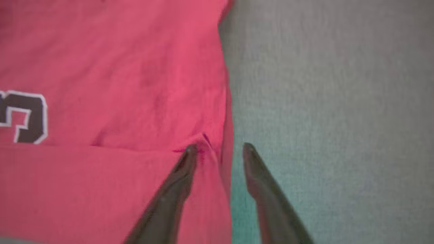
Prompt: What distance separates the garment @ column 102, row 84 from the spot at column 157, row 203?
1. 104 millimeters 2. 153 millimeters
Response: 1. 104 millimeters

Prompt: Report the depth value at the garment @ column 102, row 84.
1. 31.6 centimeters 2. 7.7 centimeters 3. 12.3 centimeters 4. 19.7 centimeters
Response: 3. 12.3 centimeters

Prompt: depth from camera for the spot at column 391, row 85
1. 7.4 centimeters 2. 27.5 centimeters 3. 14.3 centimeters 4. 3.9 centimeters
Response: 3. 14.3 centimeters

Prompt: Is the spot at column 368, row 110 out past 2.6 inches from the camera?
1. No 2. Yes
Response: 2. Yes

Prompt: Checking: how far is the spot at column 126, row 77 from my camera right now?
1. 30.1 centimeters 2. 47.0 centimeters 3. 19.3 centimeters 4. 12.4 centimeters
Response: 4. 12.4 centimeters

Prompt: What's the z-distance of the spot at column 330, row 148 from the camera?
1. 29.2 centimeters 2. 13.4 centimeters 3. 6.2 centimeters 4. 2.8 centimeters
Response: 2. 13.4 centimeters

